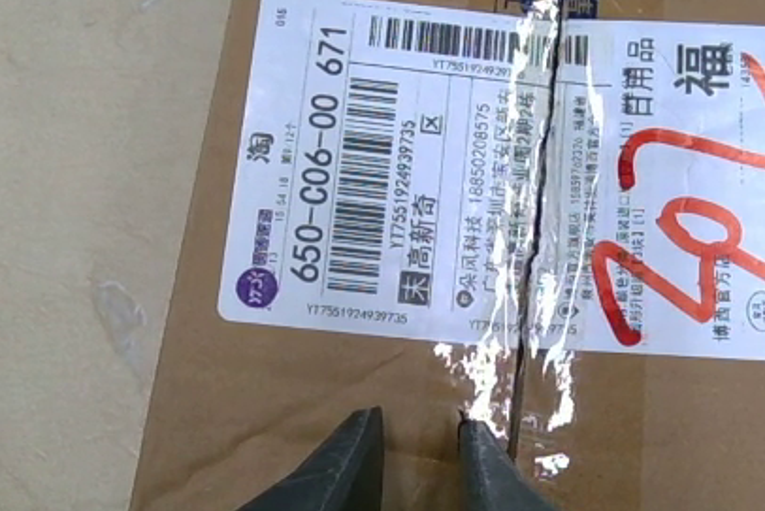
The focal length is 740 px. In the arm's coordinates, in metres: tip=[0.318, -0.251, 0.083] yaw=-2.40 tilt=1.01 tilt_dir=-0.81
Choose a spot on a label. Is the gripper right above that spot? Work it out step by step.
Label: pixel (400, 119)
Where the gripper would land: (420, 434)
Offset right in the image ≈ -0.005 m
Offset up in the image ≈ 0.066 m
Image right, in the arm's axes = (cos(yaw), sin(yaw)) = (cos(-2.40), sin(-2.40)) = (-0.737, -0.675)
Image up, in the arm's axes = (-sin(yaw), cos(yaw)) = (0.675, -0.737)
Move = offset right · image right + offset up · image up = -0.005 · (-0.737, -0.675) + 0.066 · (0.675, -0.737) = (0.048, -0.045) m
Target = tip + move = (0.318, -0.251) + (0.048, -0.045) = (0.366, -0.296) m
Distance to move = √(0.048² + (-0.045)²) = 0.066 m
Lined up (within 0.02 m)? 0.066 ≥ 0.02, so no
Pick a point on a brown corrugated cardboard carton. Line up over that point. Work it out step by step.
Brown corrugated cardboard carton: pixel (715, 468)
Where the gripper would land: (420, 434)
Offset right in the image ≈ 0.057 m
Offset up in the image ≈ -0.006 m
Image right, in the arm's axes = (cos(yaw), sin(yaw)) = (cos(-2.40), sin(-2.40)) = (-0.737, -0.675)
Image up, in the arm's axes = (-sin(yaw), cos(yaw)) = (0.675, -0.737)
Move = offset right · image right + offset up · image up = 0.057 · (-0.737, -0.675) + (-0.006) · (0.675, -0.737) = (-0.046, -0.034) m
Target = tip + move = (0.318, -0.251) + (-0.046, -0.034) = (0.272, -0.285) m
Distance to move = √((-0.046)² + (-0.034)²) = 0.057 m
Lined up before the move (within 0.02 m)? 0.057 ≥ 0.02, so no
